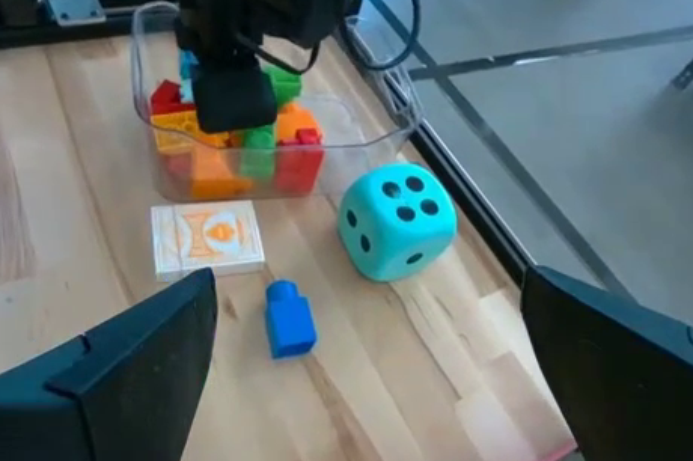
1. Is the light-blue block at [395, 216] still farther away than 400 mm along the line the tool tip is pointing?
No.
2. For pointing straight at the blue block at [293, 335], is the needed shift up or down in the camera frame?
Down.
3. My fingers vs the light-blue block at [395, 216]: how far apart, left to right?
39 mm to the right.
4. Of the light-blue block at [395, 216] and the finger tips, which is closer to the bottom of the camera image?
The finger tips.
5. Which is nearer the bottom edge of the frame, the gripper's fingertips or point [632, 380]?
Point [632, 380].
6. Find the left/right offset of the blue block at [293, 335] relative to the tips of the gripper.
44 mm to the left.
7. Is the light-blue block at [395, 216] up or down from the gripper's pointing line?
Down.
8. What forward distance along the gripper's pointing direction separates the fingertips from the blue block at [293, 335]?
Approx. 228 mm.
